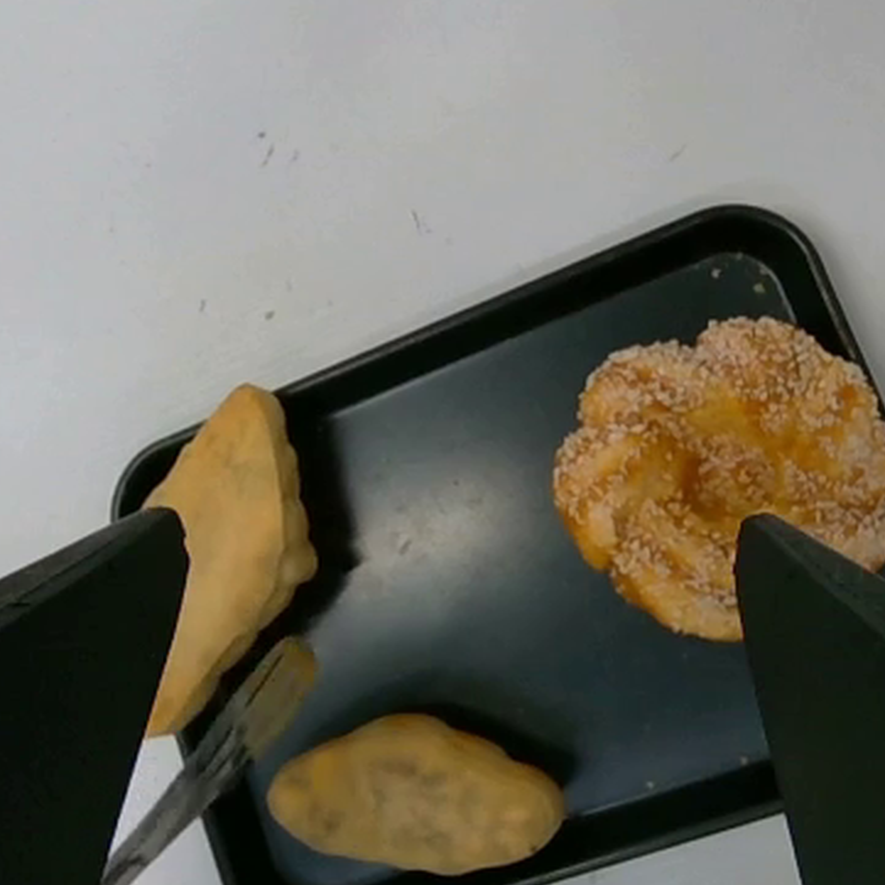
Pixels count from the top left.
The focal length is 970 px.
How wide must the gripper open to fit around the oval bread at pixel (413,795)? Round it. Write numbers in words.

Six centimetres.

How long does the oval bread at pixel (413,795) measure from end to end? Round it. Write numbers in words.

Twelve centimetres.

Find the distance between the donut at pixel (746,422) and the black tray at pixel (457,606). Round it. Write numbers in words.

Sixteen centimetres.

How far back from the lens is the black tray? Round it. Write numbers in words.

Forty-four centimetres.

